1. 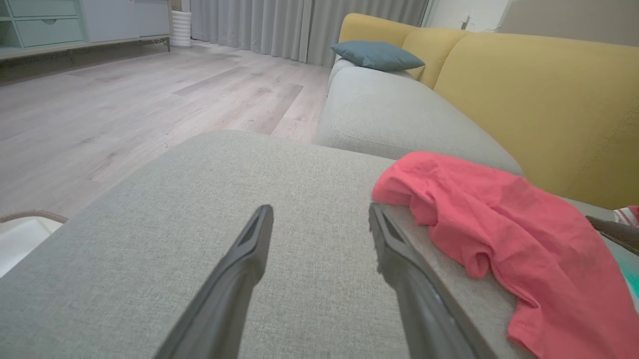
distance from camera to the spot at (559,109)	619 mm
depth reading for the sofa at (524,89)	756 mm
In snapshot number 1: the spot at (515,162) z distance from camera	667 mm
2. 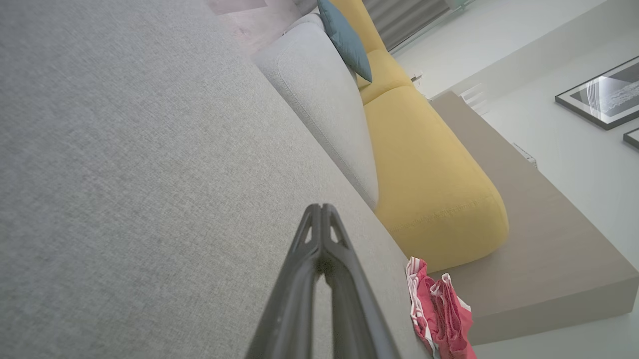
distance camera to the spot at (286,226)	250 mm
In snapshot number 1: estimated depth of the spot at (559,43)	704 mm
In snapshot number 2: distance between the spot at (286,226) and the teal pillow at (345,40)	1604 mm
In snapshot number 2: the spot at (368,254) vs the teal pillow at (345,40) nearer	the spot at (368,254)
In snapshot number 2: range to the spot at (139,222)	142 mm
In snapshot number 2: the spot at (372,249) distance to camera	416 mm
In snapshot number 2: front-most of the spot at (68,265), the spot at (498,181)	the spot at (68,265)
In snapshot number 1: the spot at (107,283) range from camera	180 mm
